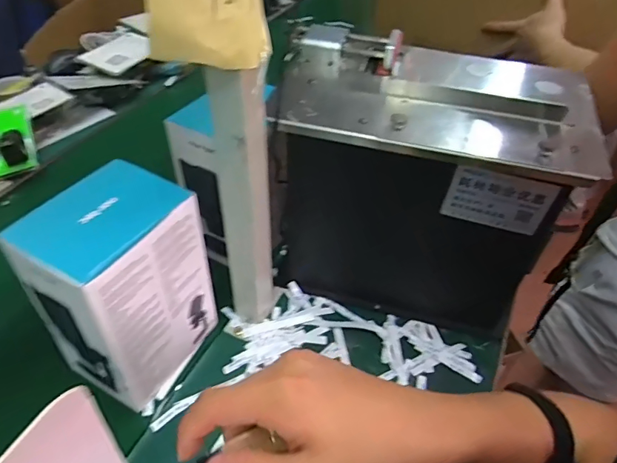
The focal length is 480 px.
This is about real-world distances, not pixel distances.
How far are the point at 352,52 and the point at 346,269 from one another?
27.9 cm

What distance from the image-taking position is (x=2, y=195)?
86.5cm

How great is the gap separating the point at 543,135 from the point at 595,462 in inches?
11.48

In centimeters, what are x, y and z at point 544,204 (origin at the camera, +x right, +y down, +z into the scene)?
(23.7, -2.7, 47.7)

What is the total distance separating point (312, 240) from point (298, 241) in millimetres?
19

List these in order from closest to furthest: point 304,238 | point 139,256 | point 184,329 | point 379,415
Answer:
point 379,415 → point 139,256 → point 184,329 → point 304,238

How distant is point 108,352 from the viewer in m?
0.482

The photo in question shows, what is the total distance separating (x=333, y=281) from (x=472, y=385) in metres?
0.224

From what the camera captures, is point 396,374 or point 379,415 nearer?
point 379,415

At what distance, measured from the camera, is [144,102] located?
104.8 cm

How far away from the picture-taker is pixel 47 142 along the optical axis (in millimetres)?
959

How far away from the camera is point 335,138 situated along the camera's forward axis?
0.494 meters

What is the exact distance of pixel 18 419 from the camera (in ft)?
2.076

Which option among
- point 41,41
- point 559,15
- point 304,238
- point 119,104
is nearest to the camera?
point 304,238

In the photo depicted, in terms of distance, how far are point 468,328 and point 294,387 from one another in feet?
1.446

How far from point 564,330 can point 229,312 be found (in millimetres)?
581

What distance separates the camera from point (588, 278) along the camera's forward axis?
760 millimetres

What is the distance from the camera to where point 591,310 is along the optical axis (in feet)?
2.506

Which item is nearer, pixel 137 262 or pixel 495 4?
pixel 137 262

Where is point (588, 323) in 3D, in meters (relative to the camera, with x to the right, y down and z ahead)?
(0.458, 0.150, 0.775)

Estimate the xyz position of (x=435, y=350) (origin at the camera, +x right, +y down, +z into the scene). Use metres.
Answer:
(0.167, 0.158, 0.627)

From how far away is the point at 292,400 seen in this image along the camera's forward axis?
0.257 m

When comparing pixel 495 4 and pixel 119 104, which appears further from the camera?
pixel 119 104
